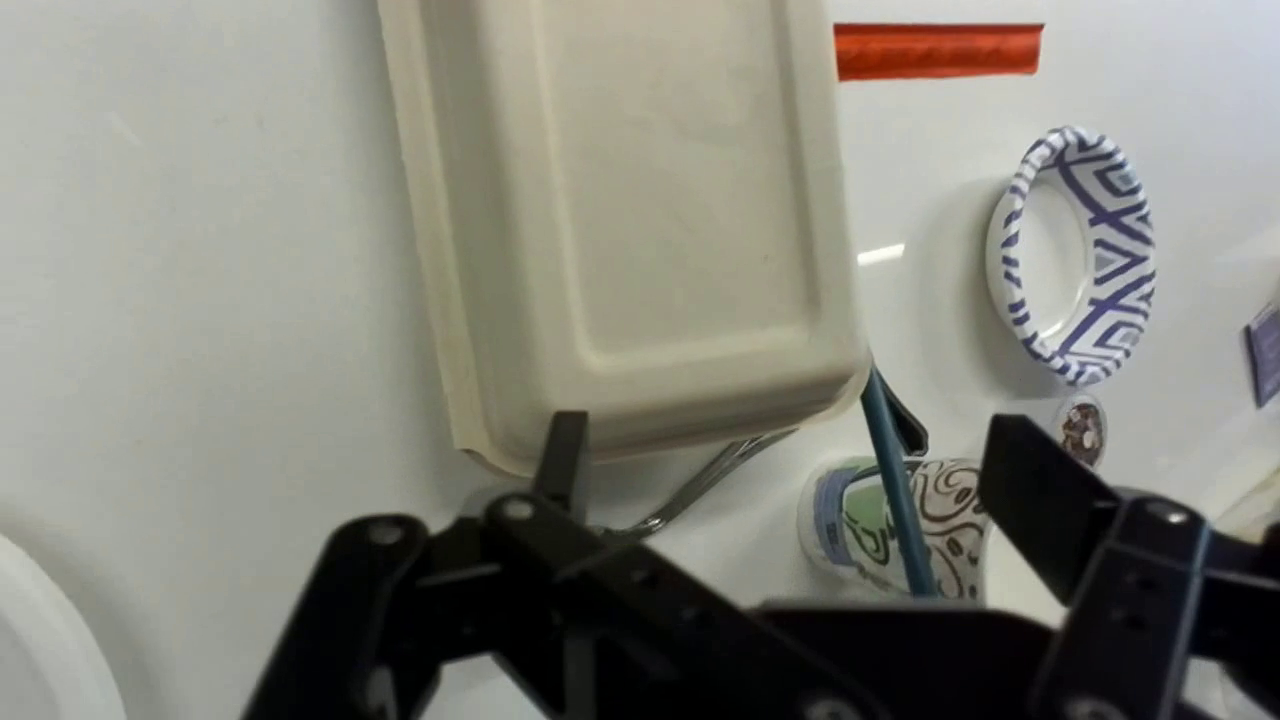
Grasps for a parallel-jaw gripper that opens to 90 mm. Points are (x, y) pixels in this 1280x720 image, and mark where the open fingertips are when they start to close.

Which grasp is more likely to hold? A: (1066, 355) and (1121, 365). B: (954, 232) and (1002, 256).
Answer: B

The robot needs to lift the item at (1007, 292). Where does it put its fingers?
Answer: [[1059, 216], [1072, 119]]

